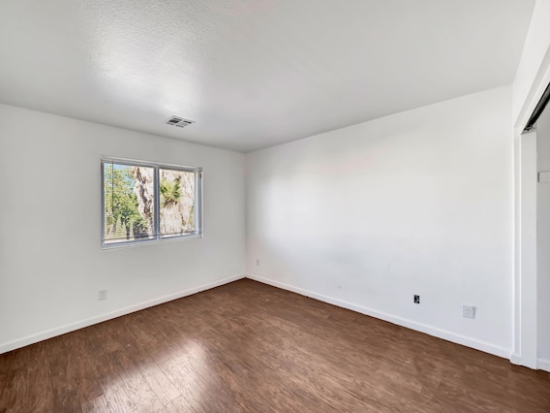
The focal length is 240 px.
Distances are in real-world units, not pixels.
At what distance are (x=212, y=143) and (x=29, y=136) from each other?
224 cm

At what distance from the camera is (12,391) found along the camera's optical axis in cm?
182

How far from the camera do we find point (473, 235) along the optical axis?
2519 millimetres

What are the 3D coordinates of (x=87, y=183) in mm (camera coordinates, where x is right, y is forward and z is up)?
(-2285, 2870, 276)

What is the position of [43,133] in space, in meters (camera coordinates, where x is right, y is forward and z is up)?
(-2.53, 2.55, 0.80)

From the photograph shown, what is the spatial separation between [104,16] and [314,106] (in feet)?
6.36

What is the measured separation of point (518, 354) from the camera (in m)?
2.26

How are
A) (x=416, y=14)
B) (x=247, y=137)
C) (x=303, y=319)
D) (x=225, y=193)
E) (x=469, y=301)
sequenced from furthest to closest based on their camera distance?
(x=225, y=193) > (x=247, y=137) > (x=303, y=319) > (x=469, y=301) > (x=416, y=14)

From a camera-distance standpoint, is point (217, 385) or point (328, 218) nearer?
point (217, 385)

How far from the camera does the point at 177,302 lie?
3.55 meters

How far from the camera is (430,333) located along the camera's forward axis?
108 inches

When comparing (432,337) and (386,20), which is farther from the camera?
(432,337)

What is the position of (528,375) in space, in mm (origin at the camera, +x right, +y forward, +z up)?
(2087, 2120, -1399)

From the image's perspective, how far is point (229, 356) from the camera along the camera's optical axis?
232cm

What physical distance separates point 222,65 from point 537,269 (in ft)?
10.2

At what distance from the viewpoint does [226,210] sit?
14.8ft

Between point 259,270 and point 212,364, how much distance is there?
241cm

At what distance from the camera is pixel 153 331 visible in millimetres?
2748

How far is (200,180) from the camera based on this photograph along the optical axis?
4.14 m

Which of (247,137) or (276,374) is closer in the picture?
(276,374)

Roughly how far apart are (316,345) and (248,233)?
2630 millimetres

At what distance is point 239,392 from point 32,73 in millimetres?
2961

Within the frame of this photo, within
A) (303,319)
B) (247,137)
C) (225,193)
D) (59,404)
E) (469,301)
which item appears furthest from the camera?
(225,193)
